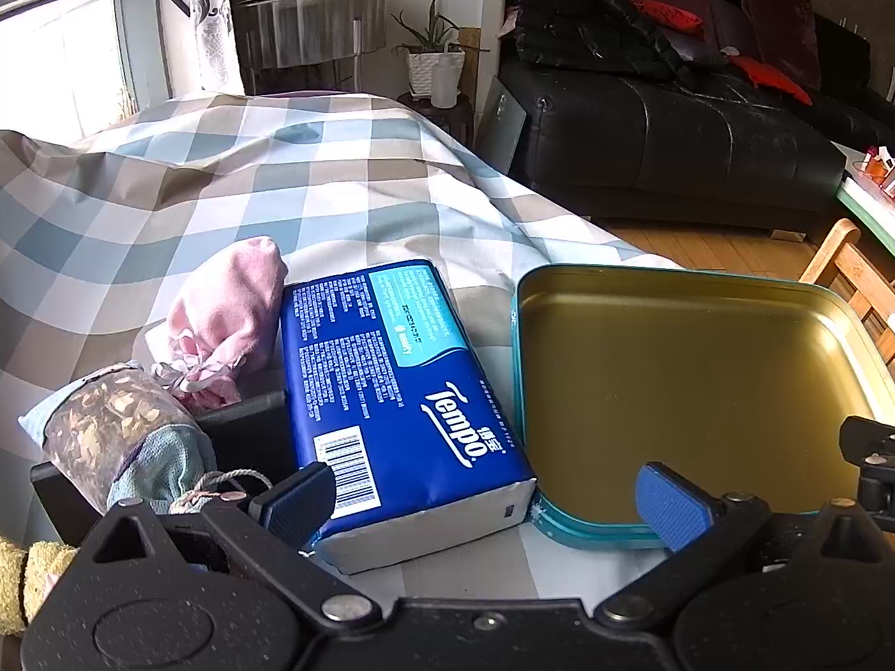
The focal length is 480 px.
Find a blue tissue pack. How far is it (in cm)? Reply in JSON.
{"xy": [391, 399], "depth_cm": 21.0}
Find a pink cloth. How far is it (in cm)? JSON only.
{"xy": [217, 333], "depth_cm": 22.5}
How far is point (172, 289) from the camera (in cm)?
33.2
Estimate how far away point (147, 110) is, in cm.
52.2
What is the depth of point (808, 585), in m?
0.055
